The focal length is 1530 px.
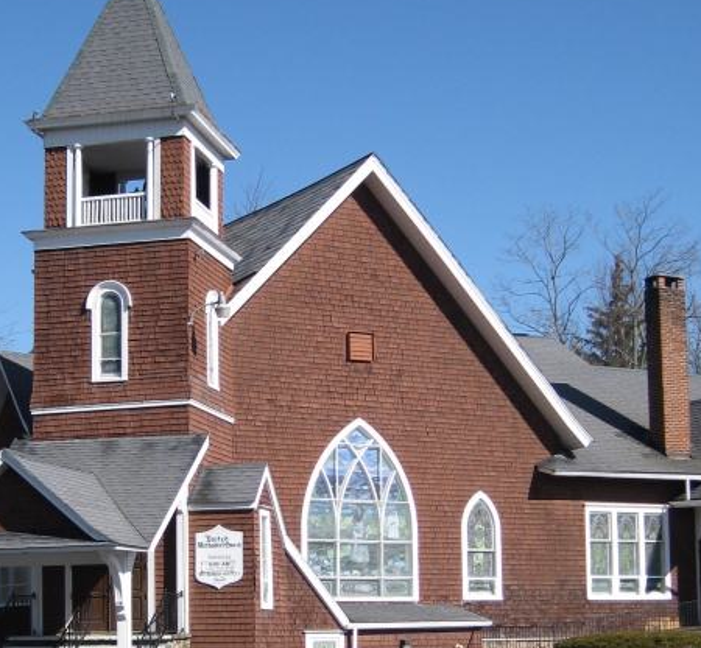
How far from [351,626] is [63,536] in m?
6.78

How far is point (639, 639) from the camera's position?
2671 cm

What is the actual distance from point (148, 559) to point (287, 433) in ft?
16.9

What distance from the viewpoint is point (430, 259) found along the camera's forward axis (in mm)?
32193

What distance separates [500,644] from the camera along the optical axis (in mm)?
31125

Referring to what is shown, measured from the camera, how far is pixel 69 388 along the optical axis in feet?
91.9

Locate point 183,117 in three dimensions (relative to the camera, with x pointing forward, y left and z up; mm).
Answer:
(28202, 3103, 3825)

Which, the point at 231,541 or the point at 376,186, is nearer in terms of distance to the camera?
the point at 231,541

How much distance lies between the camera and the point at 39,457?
26912mm

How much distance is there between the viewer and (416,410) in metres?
31.7

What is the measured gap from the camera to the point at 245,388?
29.7 meters

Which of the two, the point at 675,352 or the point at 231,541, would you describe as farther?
the point at 675,352

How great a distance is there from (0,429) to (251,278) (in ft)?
23.4

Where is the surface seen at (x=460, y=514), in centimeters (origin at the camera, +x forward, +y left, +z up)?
(3189, -229, -398)

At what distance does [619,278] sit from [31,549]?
41.4 meters

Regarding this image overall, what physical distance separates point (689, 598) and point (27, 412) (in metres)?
15.0

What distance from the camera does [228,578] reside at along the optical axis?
26.1 m

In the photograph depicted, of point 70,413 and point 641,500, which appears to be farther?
point 641,500

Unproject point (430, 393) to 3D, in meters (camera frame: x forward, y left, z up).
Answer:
(31.95, -1.68, -1.45)

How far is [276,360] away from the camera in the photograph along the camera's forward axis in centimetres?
3023

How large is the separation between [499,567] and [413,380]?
4331 mm
